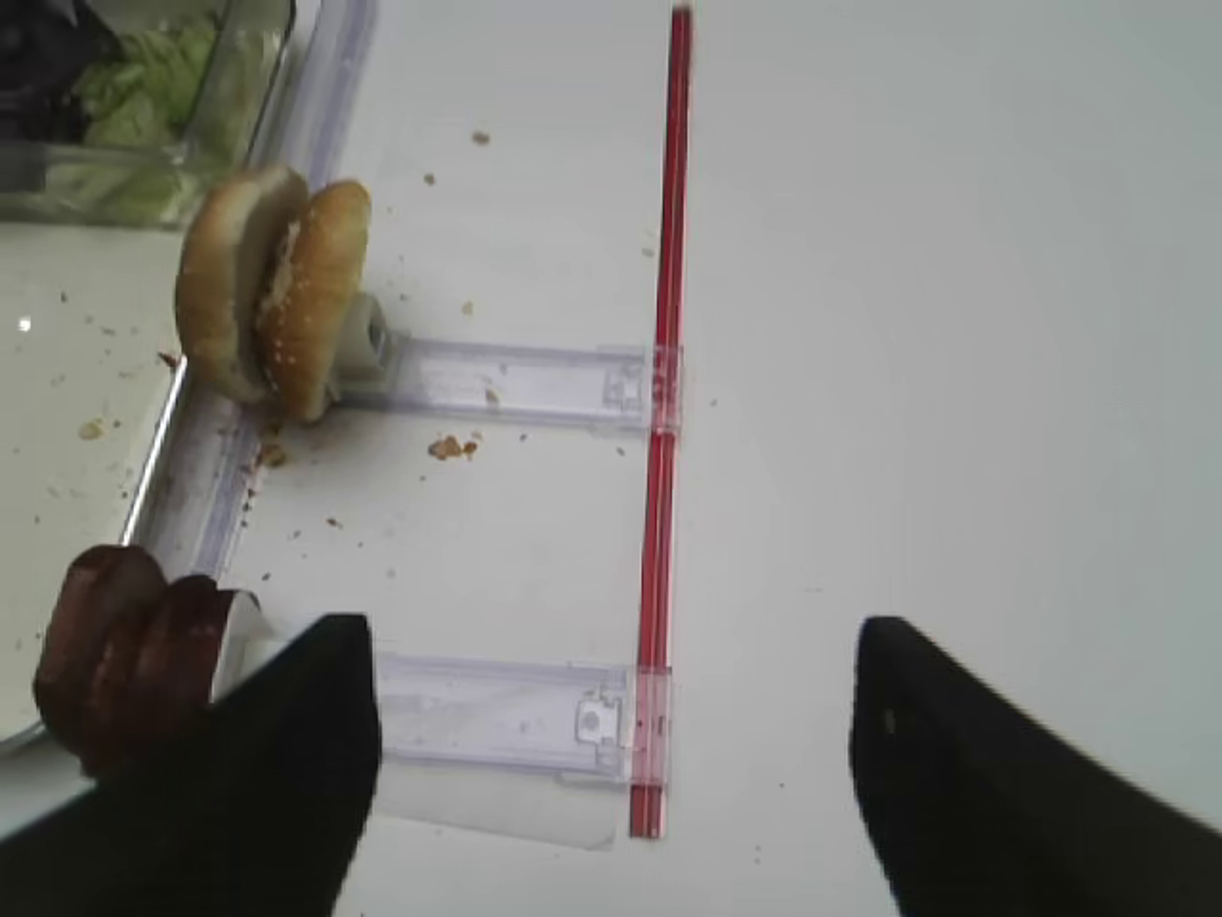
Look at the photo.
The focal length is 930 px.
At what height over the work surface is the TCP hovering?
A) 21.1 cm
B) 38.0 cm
A
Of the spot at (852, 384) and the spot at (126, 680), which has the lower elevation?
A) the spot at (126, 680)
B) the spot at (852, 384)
B
